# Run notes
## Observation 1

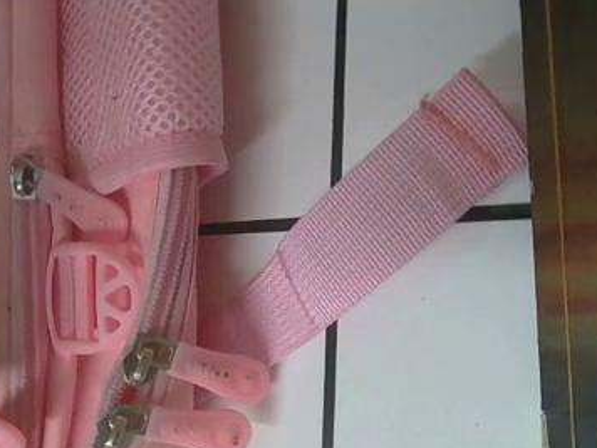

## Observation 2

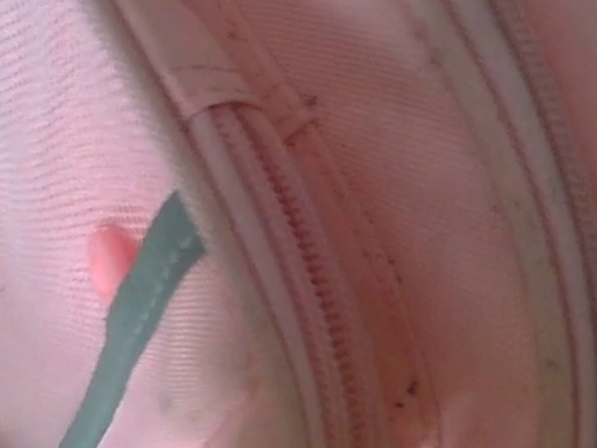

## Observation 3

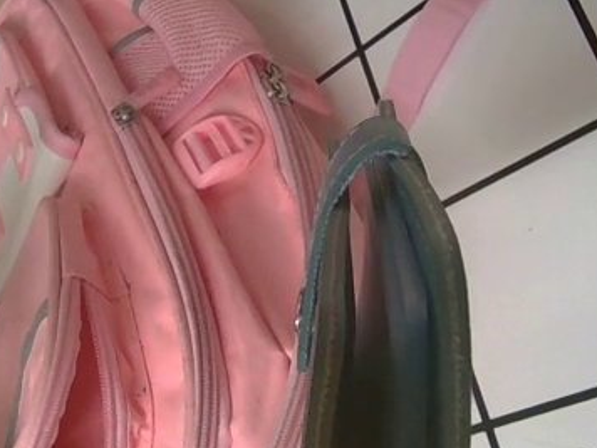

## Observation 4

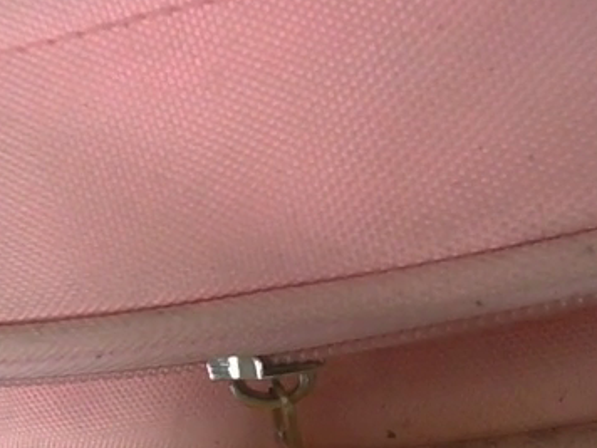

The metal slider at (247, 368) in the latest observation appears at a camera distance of 7.8 centimetres.
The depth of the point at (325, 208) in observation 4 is 7.6 centimetres.
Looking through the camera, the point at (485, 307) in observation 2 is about 8.3 centimetres away.
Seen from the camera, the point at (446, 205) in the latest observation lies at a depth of 7.4 centimetres.
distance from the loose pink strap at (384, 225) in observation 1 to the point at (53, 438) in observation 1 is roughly 12.3 centimetres
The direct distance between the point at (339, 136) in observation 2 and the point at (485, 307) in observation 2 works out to 3.0 centimetres.
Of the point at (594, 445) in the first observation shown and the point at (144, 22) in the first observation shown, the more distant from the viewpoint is the point at (144, 22) in the first observation shown.
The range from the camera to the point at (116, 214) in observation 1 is 20.3 centimetres.
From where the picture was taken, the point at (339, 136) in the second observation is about 9.0 centimetres away.
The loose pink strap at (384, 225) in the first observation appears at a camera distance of 17.9 centimetres.
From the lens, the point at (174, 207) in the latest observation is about 7.9 centimetres away.
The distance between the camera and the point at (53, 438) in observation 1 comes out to 20.3 centimetres.
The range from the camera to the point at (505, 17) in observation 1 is 16.4 centimetres.
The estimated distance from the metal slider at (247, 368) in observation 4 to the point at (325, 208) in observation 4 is 2.1 centimetres.
